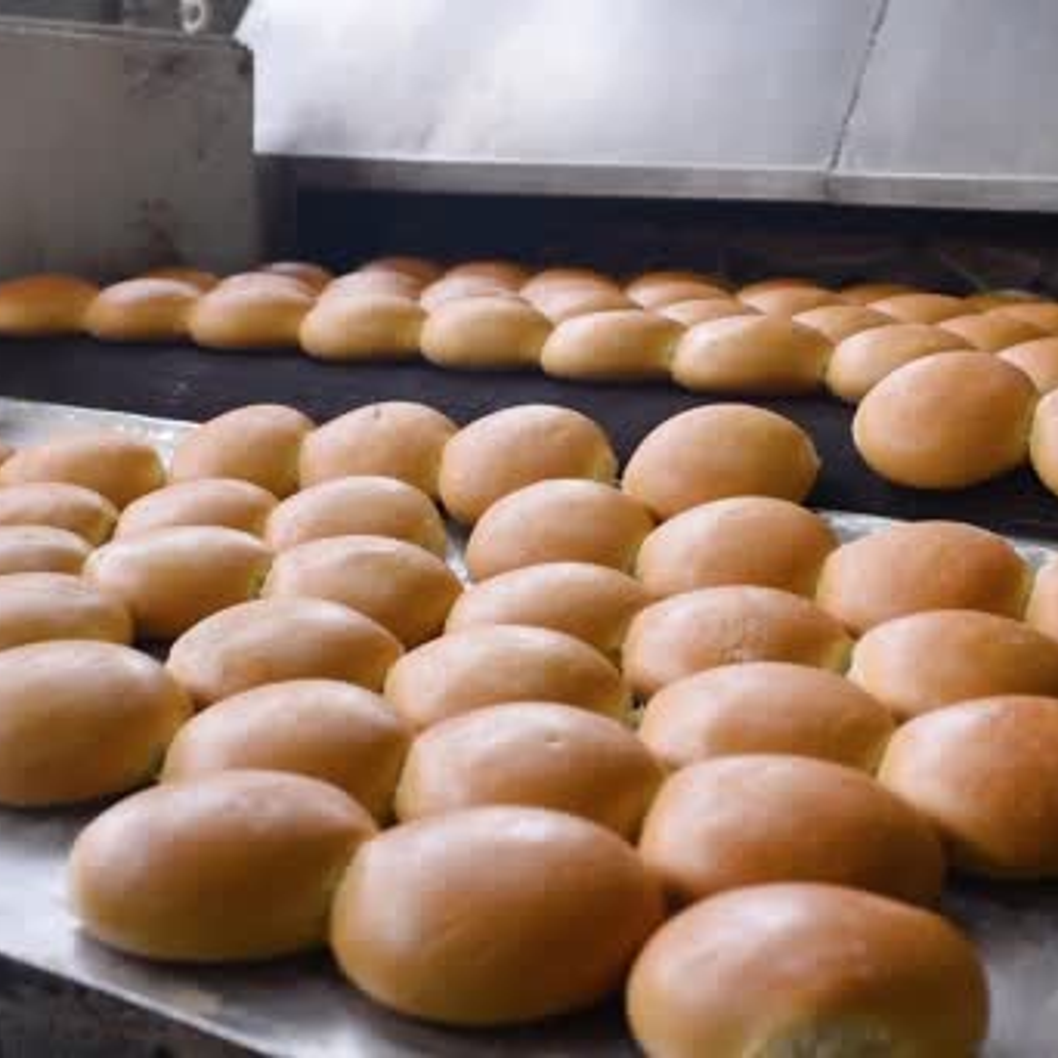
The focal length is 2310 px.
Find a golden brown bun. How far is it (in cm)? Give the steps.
Location: (493, 917)
Edge pixels: (332, 929), (660, 901)
Size in pixels = √((660 - 332)² + (929 - 901)²) = 329 px
Actual size ≈ 11.5 cm
Depth = focal length × actual size / size in pixels = 2310 × 11.5 / 329 = 80.7 cm
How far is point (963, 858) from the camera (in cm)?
89.5
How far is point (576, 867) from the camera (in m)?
0.82
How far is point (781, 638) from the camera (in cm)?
104.2
